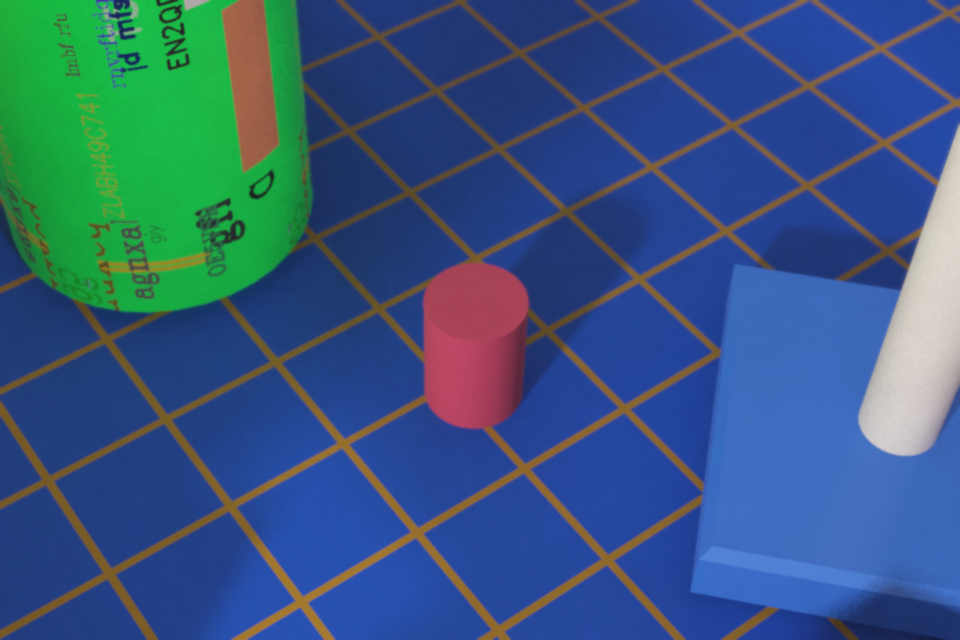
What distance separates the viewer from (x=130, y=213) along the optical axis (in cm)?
28.9

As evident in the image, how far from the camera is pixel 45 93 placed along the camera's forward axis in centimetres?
26.8

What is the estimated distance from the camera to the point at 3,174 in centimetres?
29.6

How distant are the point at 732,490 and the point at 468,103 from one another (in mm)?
133

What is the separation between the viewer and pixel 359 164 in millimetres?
350

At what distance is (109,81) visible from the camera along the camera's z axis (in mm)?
264

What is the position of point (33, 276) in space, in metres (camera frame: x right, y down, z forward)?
(-0.097, -0.009, 0.324)

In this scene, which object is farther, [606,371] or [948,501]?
[606,371]

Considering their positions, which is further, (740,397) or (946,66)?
(946,66)

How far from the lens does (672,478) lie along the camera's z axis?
0.961ft

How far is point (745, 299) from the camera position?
304 mm

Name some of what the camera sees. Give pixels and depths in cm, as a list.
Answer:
- cylinder (474, 344): 28.0 cm

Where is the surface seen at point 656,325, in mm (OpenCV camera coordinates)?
(38, 1, 319)

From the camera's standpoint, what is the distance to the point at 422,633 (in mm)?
269

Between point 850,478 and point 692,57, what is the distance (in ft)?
0.462

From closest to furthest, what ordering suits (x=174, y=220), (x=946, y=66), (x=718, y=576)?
(x=718, y=576), (x=174, y=220), (x=946, y=66)

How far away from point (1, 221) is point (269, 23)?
95 mm

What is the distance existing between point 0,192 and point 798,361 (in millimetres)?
166
